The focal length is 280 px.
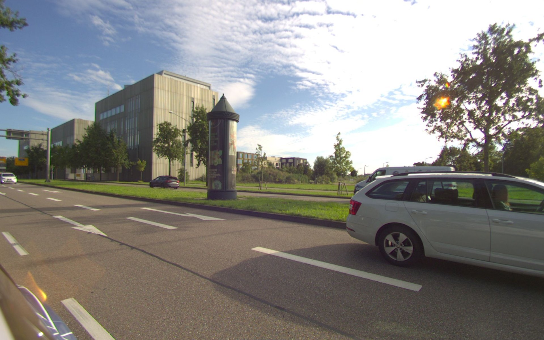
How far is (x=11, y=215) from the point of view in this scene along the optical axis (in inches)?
404

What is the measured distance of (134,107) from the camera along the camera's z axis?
69104 millimetres

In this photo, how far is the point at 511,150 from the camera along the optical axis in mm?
72049

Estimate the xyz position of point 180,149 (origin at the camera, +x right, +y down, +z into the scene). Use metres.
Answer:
(-13.12, -2.86, 42.58)

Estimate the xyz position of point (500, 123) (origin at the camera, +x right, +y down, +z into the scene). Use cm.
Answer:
(1542, -291, 1873)

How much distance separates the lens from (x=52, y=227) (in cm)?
790

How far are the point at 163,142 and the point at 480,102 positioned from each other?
39.8m

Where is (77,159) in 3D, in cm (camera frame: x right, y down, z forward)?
(-4567, -226, 6792)

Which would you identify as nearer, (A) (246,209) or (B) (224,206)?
(A) (246,209)

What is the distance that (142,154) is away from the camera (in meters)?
65.2

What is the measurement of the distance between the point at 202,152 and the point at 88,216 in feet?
96.1

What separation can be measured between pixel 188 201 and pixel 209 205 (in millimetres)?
1831

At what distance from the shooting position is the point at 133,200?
15.9 m

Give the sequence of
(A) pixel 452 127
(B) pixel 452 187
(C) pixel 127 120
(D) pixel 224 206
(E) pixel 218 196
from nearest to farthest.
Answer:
(B) pixel 452 187, (D) pixel 224 206, (E) pixel 218 196, (A) pixel 452 127, (C) pixel 127 120

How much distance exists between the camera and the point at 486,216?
371 cm

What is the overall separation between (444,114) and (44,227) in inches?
900

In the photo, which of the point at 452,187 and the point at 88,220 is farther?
the point at 88,220

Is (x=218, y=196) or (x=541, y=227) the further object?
(x=218, y=196)

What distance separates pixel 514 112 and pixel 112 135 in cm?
7011

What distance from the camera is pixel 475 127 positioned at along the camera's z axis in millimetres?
18872

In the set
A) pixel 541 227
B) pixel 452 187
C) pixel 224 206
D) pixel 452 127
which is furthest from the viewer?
pixel 452 127

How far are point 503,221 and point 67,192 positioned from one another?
90.0 ft

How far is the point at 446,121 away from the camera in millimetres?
19324
